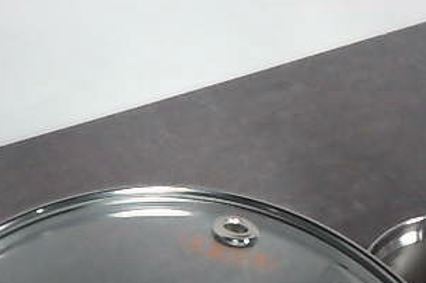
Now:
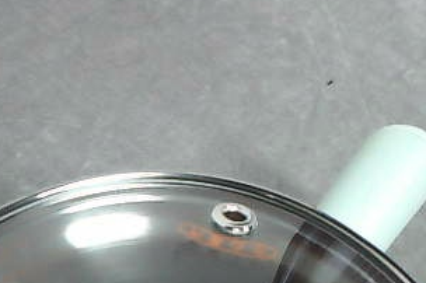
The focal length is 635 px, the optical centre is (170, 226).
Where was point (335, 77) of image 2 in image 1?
out of view
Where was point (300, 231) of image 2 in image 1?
moved
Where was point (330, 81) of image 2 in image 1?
out of view
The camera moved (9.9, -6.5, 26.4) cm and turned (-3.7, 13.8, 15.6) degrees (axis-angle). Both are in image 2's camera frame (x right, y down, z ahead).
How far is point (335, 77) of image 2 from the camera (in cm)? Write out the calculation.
In image 1: out of view, so can't triangulate
Estimated depth ≈ 43.7 cm
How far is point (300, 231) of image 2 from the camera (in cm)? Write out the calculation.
In image 1: it moved, so can't triangulate
Estimated depth ≈ 18.3 cm
